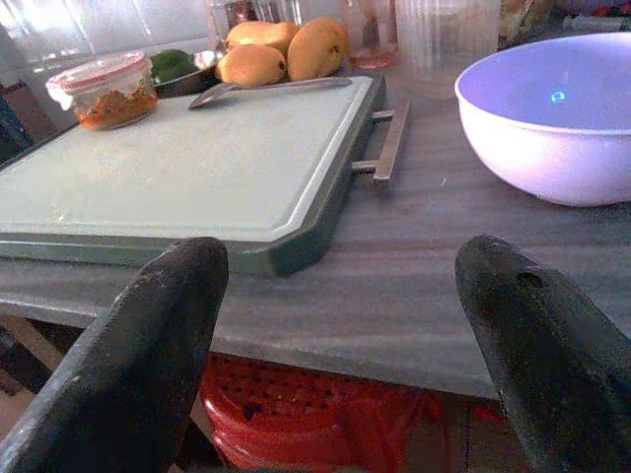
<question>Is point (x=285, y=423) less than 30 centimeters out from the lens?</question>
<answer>no</answer>
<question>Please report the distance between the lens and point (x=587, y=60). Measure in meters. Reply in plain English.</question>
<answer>Seen from the camera, point (x=587, y=60) lies at a depth of 0.251 meters.</answer>
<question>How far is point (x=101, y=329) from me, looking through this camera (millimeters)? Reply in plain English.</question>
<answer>The distance from the camera to point (x=101, y=329) is 63 millimeters.</answer>
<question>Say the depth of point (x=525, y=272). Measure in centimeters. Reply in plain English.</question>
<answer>The distance from the camera to point (x=525, y=272) is 8.0 centimeters.</answer>
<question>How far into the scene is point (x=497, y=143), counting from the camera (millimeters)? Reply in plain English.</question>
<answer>Point (x=497, y=143) appears at a camera distance of 207 millimeters.</answer>
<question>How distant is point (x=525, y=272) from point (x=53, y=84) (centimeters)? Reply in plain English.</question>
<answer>Straight-line distance, point (x=53, y=84) to point (x=525, y=272): 49.9 centimeters.</answer>
